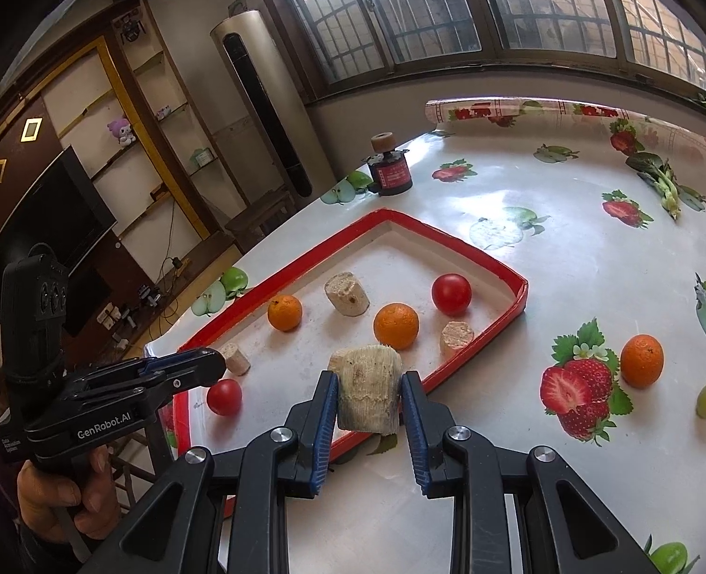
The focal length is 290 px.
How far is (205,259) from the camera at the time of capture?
1.690 meters

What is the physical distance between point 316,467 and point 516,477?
2.22 inches

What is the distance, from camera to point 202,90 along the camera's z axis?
150.5 cm

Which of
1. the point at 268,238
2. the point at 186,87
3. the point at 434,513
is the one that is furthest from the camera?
the point at 186,87

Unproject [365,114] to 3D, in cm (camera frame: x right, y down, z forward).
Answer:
(6.7, -110.3, 161.2)

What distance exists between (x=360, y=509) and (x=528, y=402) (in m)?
0.129

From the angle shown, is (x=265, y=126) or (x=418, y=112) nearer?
(x=418, y=112)

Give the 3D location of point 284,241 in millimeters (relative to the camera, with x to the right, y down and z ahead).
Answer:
(-99, -66, 407)

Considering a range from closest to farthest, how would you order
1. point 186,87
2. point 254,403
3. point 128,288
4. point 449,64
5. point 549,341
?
point 549,341
point 254,403
point 449,64
point 186,87
point 128,288

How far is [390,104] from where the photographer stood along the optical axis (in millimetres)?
1440

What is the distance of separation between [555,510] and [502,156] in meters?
0.507

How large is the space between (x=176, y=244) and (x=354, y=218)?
1937 millimetres

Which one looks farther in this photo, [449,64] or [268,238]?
[449,64]

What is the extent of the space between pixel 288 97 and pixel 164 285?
150.3 cm

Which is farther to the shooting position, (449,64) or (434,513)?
(449,64)

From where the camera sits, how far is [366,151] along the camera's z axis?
185.4 cm

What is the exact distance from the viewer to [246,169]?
194.4 centimetres

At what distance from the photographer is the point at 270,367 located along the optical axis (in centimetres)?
25.1

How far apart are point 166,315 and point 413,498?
1.795 metres

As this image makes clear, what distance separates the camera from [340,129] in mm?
1851

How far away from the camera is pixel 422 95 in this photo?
127.0cm

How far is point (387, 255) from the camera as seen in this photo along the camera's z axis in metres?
0.311

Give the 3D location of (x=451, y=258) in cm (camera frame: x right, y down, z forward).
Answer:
(9.4, -2.8, 26.5)
